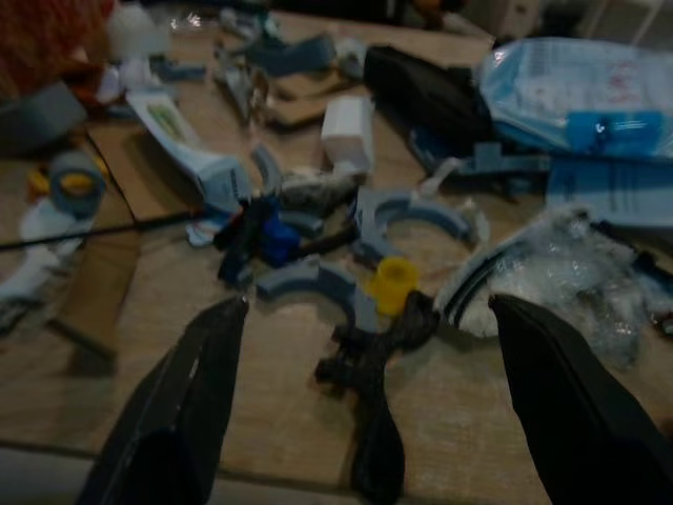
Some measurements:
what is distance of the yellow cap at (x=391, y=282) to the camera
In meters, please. roughly 0.218 meters
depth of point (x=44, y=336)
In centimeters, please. roughly 18.7 centimeters
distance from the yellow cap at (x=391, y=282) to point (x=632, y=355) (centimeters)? roughly 12.1 centimeters
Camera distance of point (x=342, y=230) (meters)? roughly 0.247 meters
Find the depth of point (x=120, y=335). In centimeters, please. roughly 19.2 centimeters
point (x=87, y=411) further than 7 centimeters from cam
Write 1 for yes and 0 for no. 1
